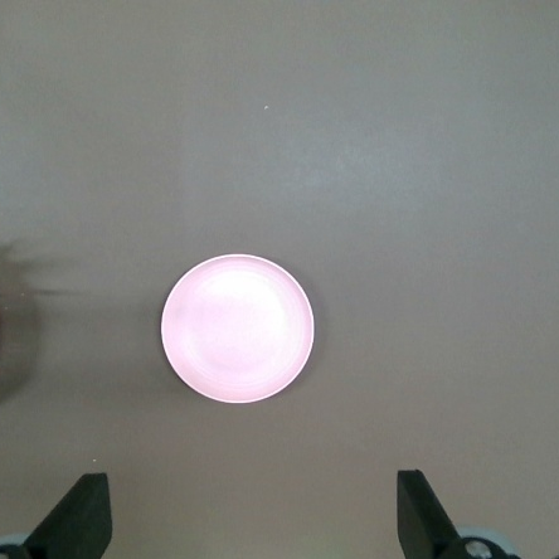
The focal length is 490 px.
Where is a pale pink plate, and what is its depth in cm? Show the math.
Position in the image: (237, 327)
Endpoints: (161, 328), (312, 328)
Size in pixels = 312 - 161 = 151 px
True size ≈ 19.7 cm
Distance = focal length × true size / size in pixels = 490 × 19.7 / 151 = 63.9 cm
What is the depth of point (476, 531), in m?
0.720
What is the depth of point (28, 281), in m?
0.631
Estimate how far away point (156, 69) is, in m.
0.602
